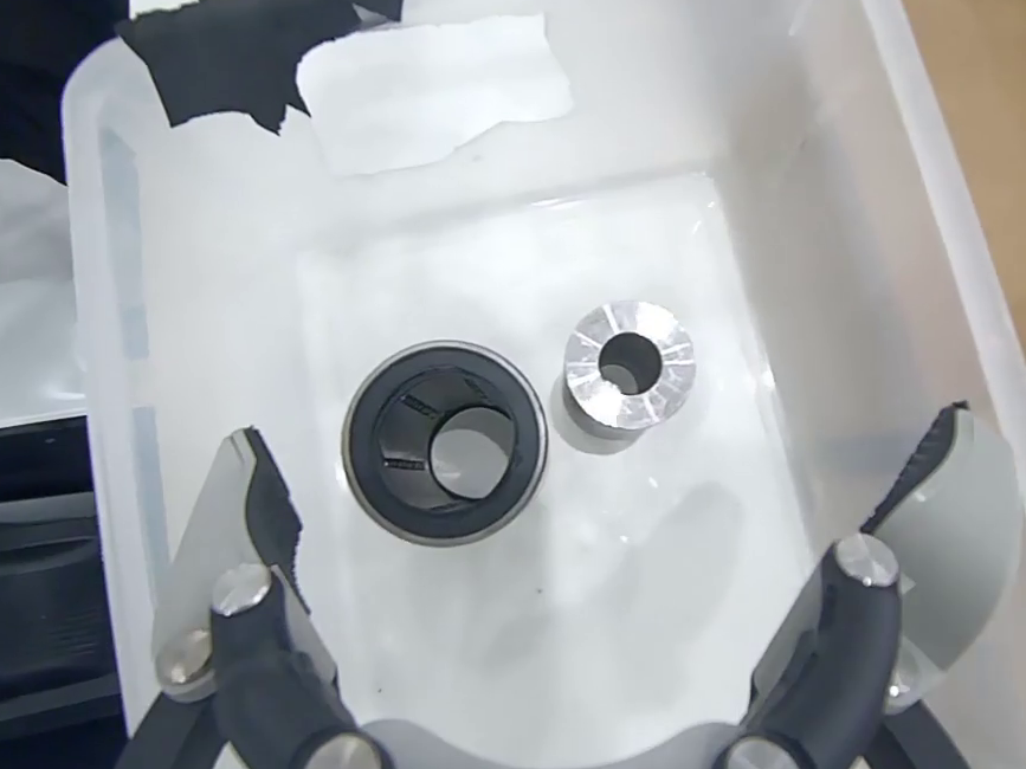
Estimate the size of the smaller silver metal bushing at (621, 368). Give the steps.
Real span: about 3.8 cm
Edges: (563, 376), (695, 360)
Apparent span = sqrt((695 - 563)^2 + (376 - 360)^2) = 133 px
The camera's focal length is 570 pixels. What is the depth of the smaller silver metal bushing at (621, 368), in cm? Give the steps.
Distance from the camera = focal length * real span / apparent span = 570 * 3.8 / 133 = 16.3 cm
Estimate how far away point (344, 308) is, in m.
0.216
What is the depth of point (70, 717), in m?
0.471
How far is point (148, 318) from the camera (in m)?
0.132
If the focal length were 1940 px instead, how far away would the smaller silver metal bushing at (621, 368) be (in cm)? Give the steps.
Distance from the camera = focal length * real span / apparent span = 1940 * 3.8 / 133 = 55.4 cm
